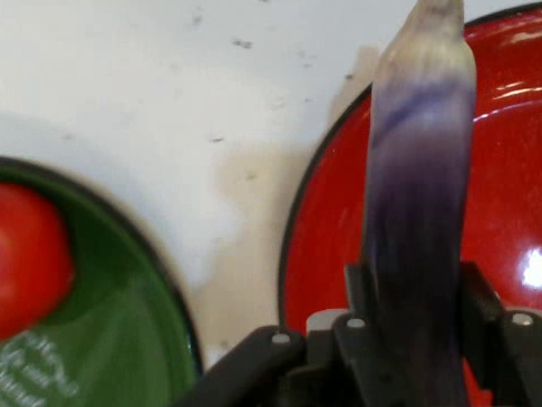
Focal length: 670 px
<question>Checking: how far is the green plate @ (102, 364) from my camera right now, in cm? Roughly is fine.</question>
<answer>33</answer>
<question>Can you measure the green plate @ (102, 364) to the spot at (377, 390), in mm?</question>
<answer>251</answer>
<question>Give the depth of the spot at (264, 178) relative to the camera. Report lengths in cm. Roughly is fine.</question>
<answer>32</answer>
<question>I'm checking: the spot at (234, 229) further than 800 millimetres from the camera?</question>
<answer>no</answer>
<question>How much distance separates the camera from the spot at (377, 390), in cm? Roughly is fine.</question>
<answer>11</answer>
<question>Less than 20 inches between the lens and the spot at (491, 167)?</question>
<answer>yes</answer>
